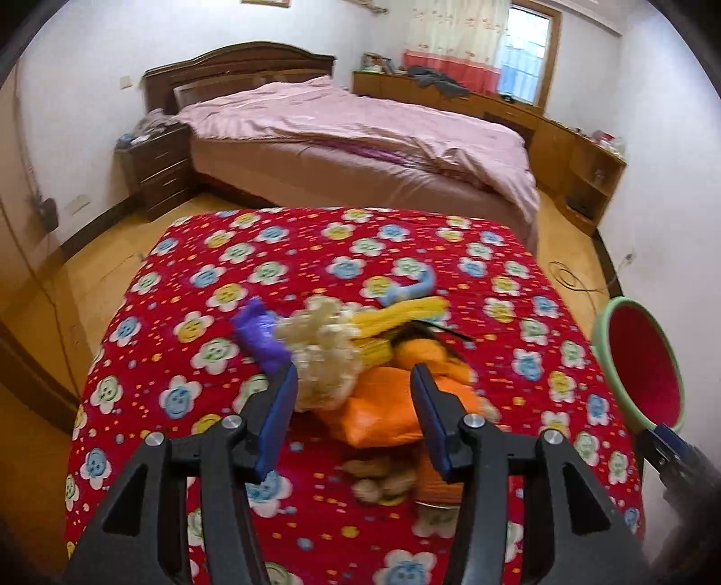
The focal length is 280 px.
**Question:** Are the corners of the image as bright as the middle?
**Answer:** No, the corners are noticeably darker than the middle.

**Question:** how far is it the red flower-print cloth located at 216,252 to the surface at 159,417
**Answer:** 21.3 cm

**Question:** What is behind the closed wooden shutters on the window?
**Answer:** The window has no closed wooden shutters; it has a curtain beside it and daylight showing through.

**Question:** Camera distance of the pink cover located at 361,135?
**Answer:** 93.7 cm

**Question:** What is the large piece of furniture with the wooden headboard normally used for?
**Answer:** sleeping

